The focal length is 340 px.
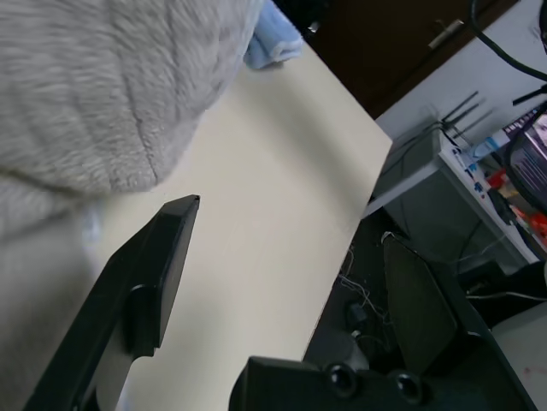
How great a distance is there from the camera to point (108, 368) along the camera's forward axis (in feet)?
0.21

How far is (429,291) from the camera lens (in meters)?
0.10

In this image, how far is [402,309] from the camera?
10.8cm

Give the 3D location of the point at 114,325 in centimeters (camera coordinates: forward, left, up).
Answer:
(6.6, 3.1, -2.3)

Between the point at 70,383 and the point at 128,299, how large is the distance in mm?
20

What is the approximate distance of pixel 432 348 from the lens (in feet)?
0.29

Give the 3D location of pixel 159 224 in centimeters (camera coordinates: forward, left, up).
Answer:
(9.4, 3.2, -0.5)

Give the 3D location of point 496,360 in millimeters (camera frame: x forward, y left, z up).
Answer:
(75, -50, -34)

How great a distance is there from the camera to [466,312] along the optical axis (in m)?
0.09

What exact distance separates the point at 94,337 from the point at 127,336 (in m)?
0.01

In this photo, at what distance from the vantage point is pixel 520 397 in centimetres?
6.8

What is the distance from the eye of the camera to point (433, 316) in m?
0.09

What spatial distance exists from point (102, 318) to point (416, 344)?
83 millimetres

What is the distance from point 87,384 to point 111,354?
0.034 feet

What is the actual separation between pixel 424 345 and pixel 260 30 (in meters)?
0.44

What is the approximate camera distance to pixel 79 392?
0.175 ft

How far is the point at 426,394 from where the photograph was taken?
6.1 cm

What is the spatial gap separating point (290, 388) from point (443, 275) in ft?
0.20
